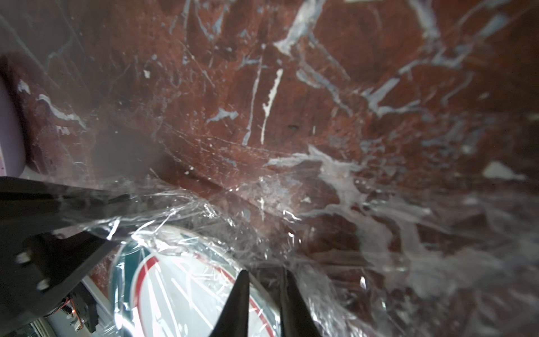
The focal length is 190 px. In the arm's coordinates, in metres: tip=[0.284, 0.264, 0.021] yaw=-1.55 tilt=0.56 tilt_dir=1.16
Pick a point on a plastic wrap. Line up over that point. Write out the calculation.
Plastic wrap: pixel (410, 263)
Going straight down, the gripper lands at: (271, 267)
Offset right in the image ~ 0.057 m
Offset up in the image ~ 0.022 m
Image right, in the arm's axes = (cos(yaw), sin(yaw)) = (cos(-1.55), sin(-1.55)) = (0.021, -1.000)
Image up, in the arm's axes = (-sin(yaw), cos(yaw)) = (1.000, 0.021)
Move = offset right * image right + offset up * image up = 0.057 * (0.021, -1.000) + 0.022 * (1.000, 0.021) = (0.023, -0.057) m
Target = tip + move = (0.284, 0.264) + (0.023, -0.057) = (0.307, 0.207) m
Length of the move = sqrt(0.023**2 + (-0.057)**2) = 0.061 m
Lined up before moving (within 0.02 m)? 0.061 >= 0.02, so no
